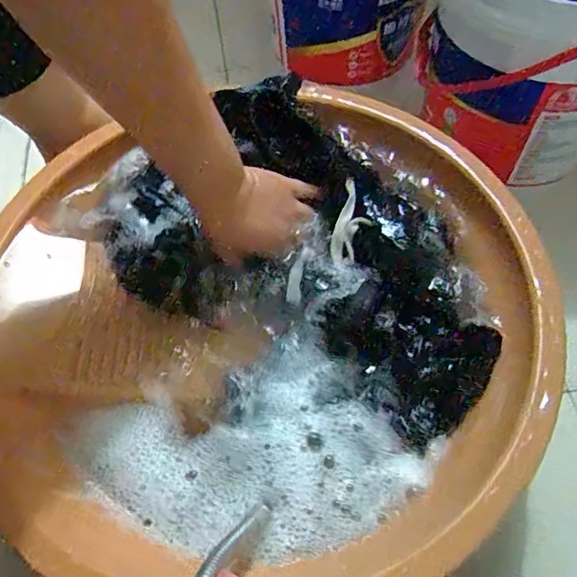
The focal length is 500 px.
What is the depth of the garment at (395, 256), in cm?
45.7
